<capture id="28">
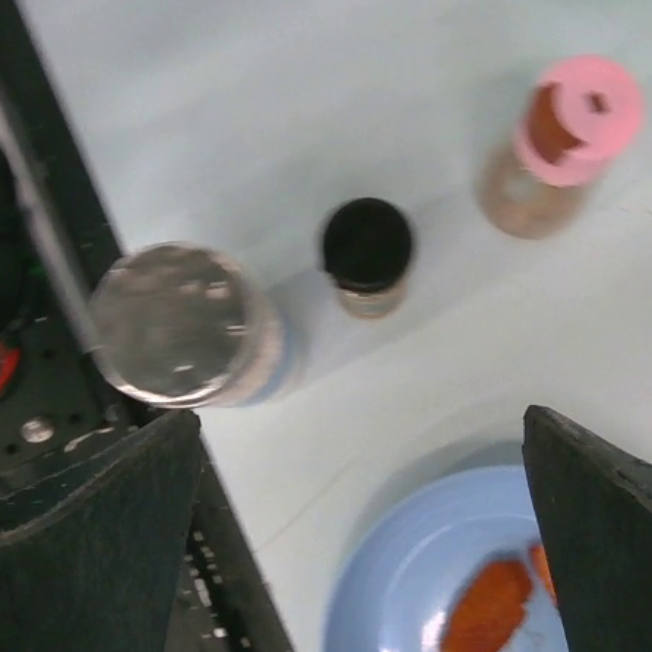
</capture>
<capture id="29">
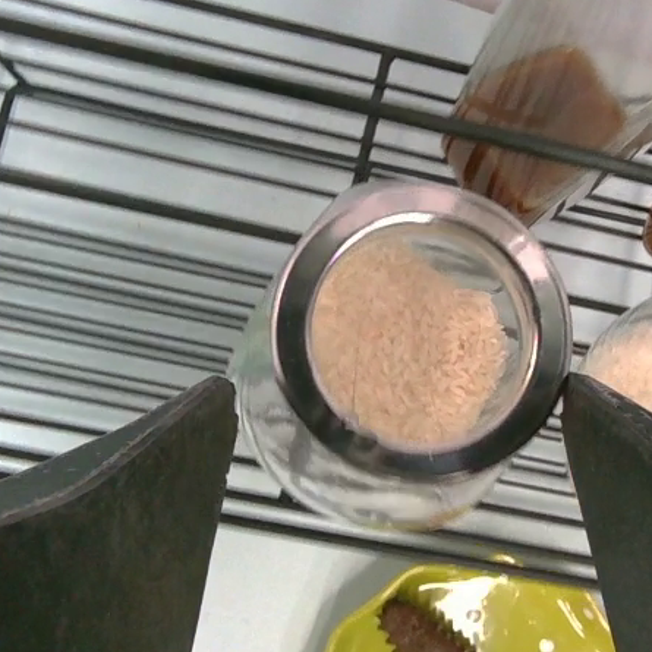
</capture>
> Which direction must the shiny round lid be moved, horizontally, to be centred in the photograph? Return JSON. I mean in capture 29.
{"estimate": "left"}
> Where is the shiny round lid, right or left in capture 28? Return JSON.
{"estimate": "left"}
